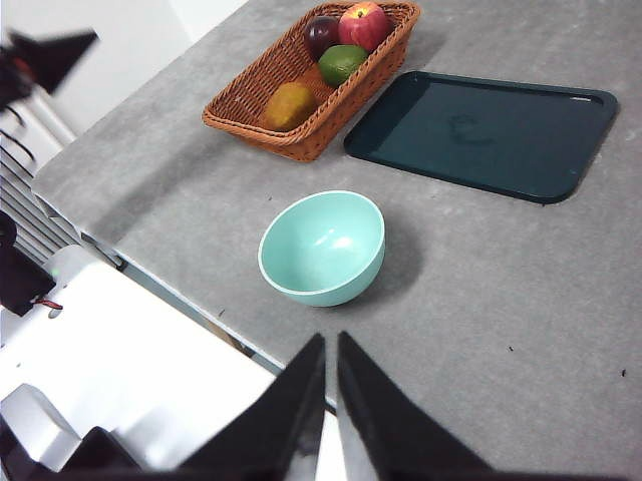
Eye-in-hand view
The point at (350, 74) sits 23 in from the camera.
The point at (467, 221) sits 17 in from the camera.
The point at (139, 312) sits 20 in from the camera.
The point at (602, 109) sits 18 in from the camera.
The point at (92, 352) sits 19 in from the camera.
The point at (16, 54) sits 17 in from the camera.
